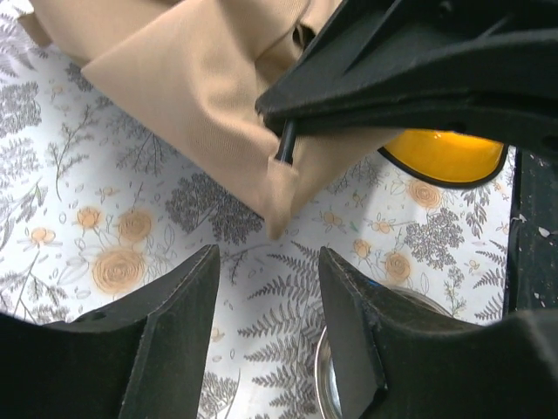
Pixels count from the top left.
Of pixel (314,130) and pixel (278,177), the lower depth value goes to pixel (278,177).
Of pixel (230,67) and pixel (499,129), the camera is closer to pixel (499,129).
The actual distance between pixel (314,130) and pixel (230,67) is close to 48 mm.
